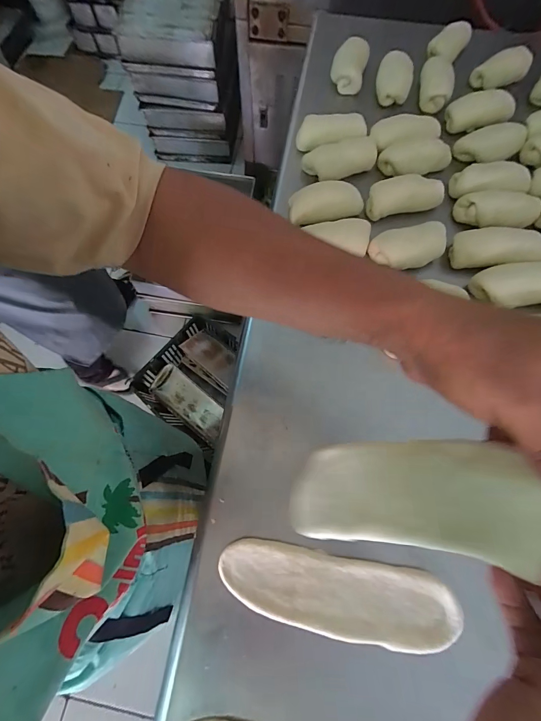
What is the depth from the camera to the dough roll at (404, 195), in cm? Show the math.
Edges: (365, 204), (444, 188)
Physical span parallel to the image plane ≈ 12.3 cm
Apparent span = √((444 - 365)² + (204 - 188)²) = 81 px
Focal length ≈ 340 px
Depth = focal length × physical span / apparent span = 340 × 12.3 / 81 = 51.6 cm
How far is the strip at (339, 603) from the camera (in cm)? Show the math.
Edges: (218, 572), (462, 620)
Physical span parallel to the image plane ≈ 25.3 cm
Apparent span = √((462 - 218)² + (620 - 572)²) = 249 px
Depth = focal length × physical span / apparent span = 340 × 25.3 / 249 = 34.5 cm
